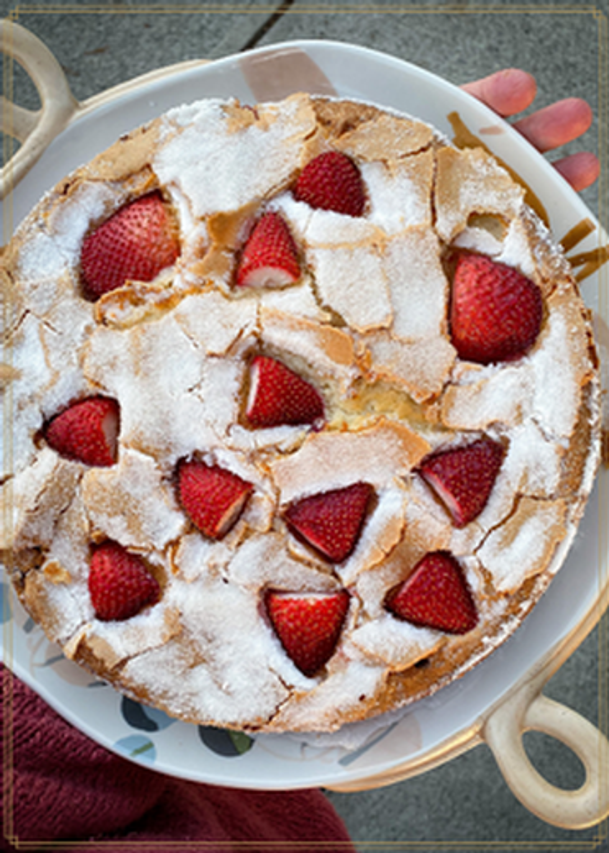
<question>Compute the depth of the red strawberry seen at (493, 310) in camera coordinates.</question>
<answer>427 mm</answer>
<question>In this picture, how far from the camera is the point at (110, 594)?</question>
<answer>437 mm</answer>
<question>Let me know the depth of the point at (489, 225).</question>
<answer>446 mm</answer>
<question>Please report the distance between the lens and the point at (232, 570).</question>
<answer>437 mm</answer>
